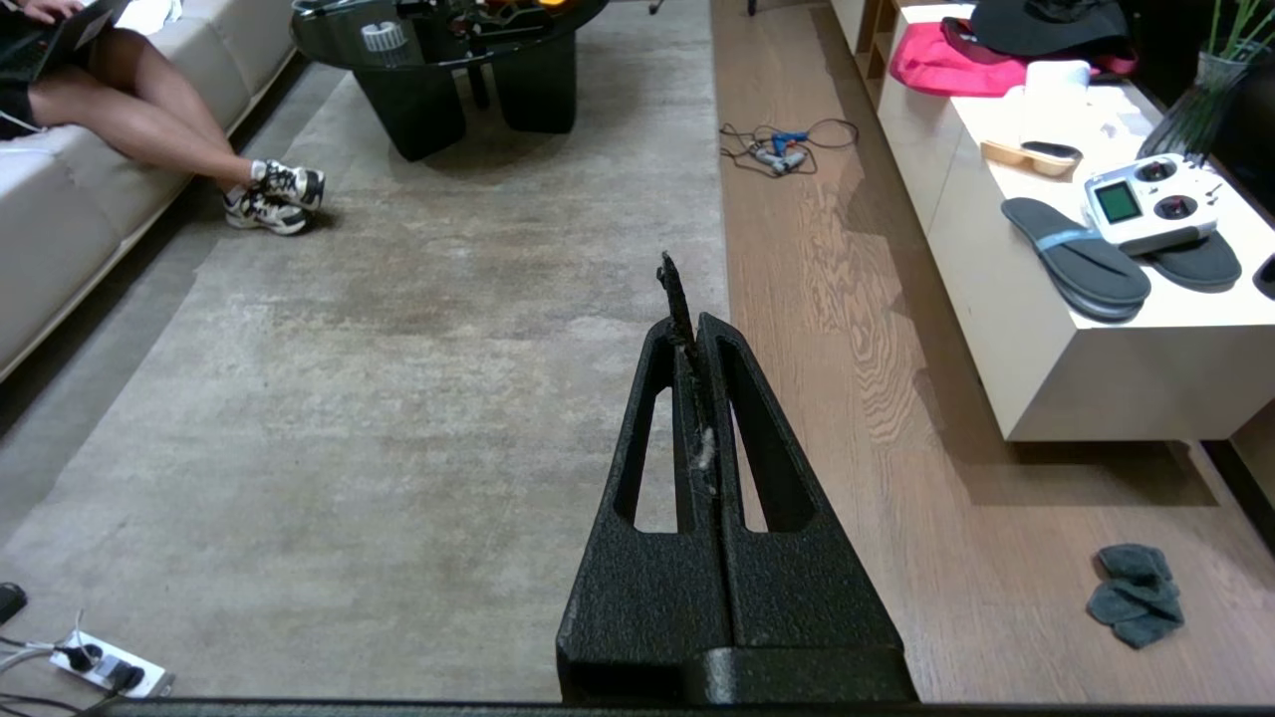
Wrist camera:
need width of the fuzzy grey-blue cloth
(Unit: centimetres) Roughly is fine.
Approximately 13cm
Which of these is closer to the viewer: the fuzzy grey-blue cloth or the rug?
The fuzzy grey-blue cloth
